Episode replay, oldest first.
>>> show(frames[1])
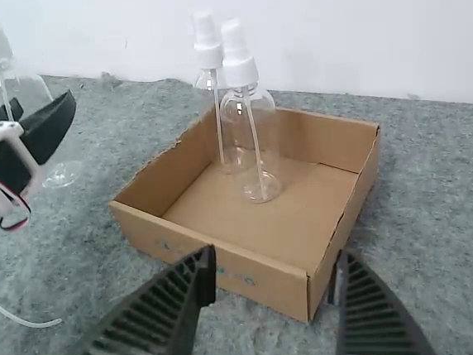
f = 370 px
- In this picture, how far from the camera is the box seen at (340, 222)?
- Somewhere near 11.8 in.
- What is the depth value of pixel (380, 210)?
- It's about 14.3 in away.
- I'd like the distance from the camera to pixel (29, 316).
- Its depth is about 13.3 in.
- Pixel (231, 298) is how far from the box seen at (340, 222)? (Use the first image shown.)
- Roughly 4.3 in.
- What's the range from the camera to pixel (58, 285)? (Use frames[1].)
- Approximately 14.2 in.
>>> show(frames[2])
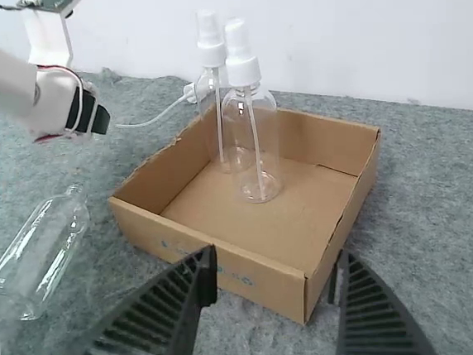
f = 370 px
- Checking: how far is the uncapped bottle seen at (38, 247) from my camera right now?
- Maybe 15.3 in.
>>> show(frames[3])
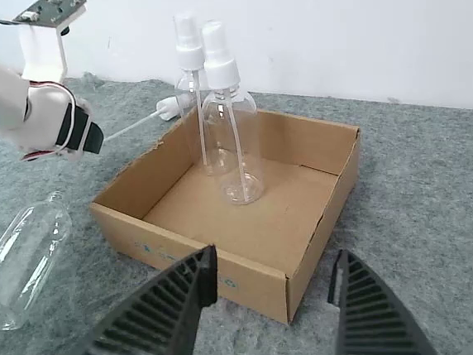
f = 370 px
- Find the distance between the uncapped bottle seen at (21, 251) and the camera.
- Its depth is about 15.4 in.
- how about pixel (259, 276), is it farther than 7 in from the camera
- yes
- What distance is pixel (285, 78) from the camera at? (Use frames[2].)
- Depth: 23.1 in.
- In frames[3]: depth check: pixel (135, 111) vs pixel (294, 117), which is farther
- That would be pixel (135, 111).
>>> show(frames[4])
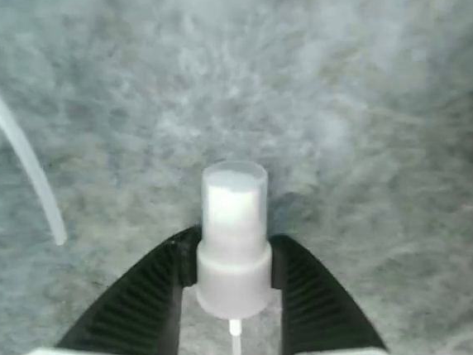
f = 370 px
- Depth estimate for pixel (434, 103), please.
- Roughly 3.5 in from the viewpoint.
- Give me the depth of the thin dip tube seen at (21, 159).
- I'd say 4.0 in.
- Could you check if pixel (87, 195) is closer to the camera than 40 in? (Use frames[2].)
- yes
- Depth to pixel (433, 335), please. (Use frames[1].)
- Pixel (433, 335) sits about 10.5 in away.
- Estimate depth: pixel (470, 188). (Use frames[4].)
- About 4.0 in from the camera.
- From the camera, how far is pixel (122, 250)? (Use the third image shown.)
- Its depth is about 14.2 in.
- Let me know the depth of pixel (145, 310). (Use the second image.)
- About 3.6 in.
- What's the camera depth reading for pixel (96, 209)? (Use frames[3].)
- About 13.0 in.
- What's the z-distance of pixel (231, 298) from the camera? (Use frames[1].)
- Close to 12.3 in.
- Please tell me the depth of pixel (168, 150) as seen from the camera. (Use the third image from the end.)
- 15.6 in or so.
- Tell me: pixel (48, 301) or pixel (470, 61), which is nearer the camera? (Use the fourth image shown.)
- Closer: pixel (470, 61)
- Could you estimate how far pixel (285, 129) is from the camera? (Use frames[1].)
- Somewhere near 16.9 in.
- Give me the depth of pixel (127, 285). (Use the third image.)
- I'd say 13.4 in.
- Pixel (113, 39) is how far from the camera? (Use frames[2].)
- About 26.0 in from the camera.
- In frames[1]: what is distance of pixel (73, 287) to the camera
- Somewhere near 14.0 in.
